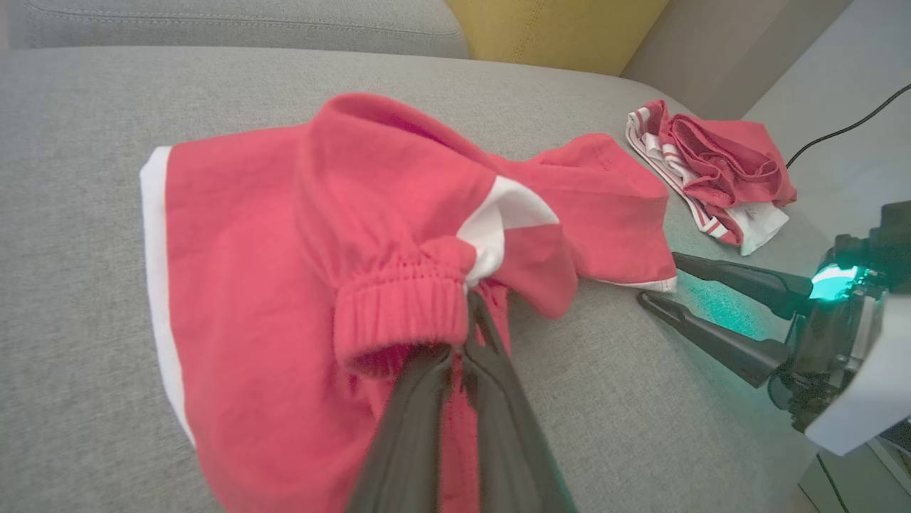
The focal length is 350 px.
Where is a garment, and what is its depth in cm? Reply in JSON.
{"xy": [270, 335], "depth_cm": 12.4}
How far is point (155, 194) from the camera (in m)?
0.148
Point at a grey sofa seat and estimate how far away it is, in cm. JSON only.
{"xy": [675, 440], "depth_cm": 19.1}
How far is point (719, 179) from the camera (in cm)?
30.9
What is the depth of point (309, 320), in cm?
12.9
